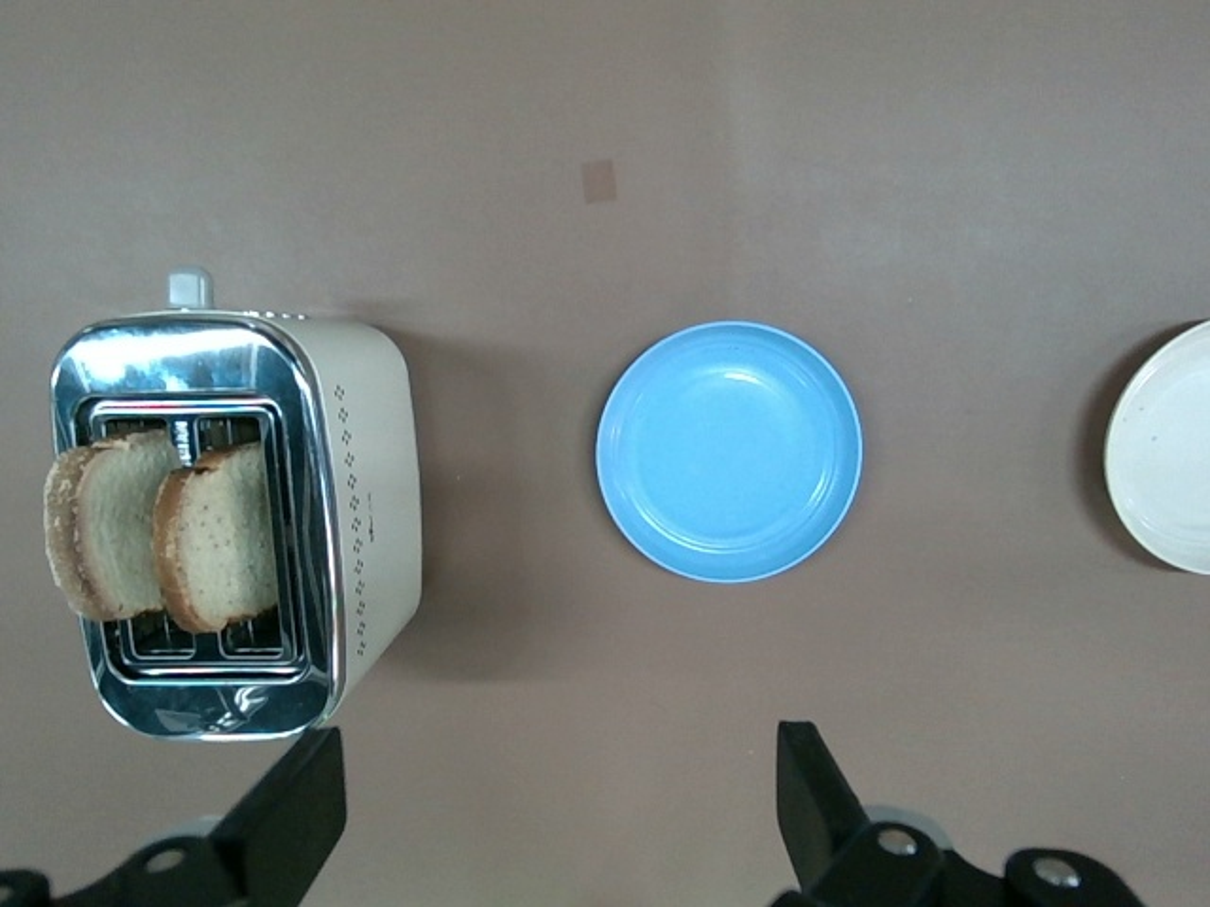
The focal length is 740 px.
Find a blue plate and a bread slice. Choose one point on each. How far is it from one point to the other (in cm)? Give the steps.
Blue plate: at (728, 439), depth: about 56.2 cm
Bread slice: at (216, 567), depth: about 39.6 cm
Gap in the image plane: about 31.4 cm
Depth gap = 56.2 - 39.6 = 16.6 cm
Straight-line distance = sqrt(gap in the image plane^2 + depth gap^2) = sqrt(31.4^2 + 16.6^2) = 35.5 cm
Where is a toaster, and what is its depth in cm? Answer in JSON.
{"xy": [316, 388], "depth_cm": 40.1}
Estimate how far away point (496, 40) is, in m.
0.528
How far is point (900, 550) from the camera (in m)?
0.581
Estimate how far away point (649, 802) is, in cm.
62.4
